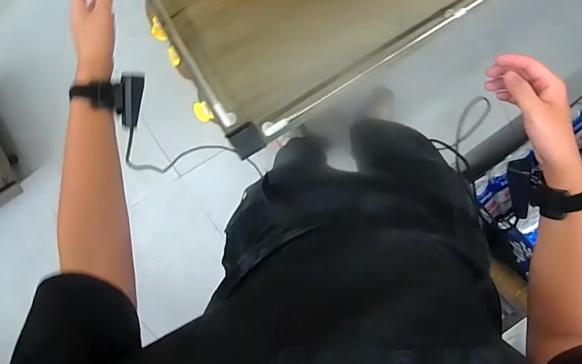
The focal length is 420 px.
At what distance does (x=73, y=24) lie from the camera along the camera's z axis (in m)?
0.452

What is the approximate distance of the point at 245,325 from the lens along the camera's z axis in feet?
1.037

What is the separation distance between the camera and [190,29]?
1.891 feet

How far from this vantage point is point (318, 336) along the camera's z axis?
0.976 feet

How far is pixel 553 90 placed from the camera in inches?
14.55

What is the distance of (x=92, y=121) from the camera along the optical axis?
42.7 cm

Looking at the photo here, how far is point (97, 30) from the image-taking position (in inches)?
17.62

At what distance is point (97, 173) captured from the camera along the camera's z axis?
408 millimetres

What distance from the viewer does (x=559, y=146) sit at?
36.7 cm
